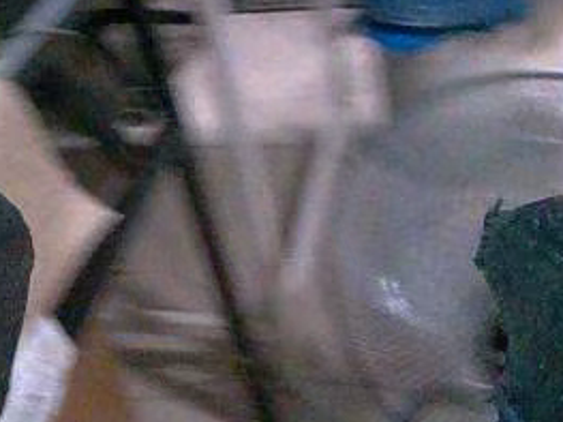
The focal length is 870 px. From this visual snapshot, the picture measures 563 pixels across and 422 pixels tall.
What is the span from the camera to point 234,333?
92.1 cm

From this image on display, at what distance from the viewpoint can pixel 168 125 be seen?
29.76 inches

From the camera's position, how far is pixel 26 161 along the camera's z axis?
1.404ft

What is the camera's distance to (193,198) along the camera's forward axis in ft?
2.661

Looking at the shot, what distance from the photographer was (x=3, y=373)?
0.291 feet

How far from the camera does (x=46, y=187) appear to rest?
0.440 m

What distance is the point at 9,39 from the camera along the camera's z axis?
449 mm

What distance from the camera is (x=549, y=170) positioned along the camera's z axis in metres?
0.721

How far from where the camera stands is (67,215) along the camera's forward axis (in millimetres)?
453
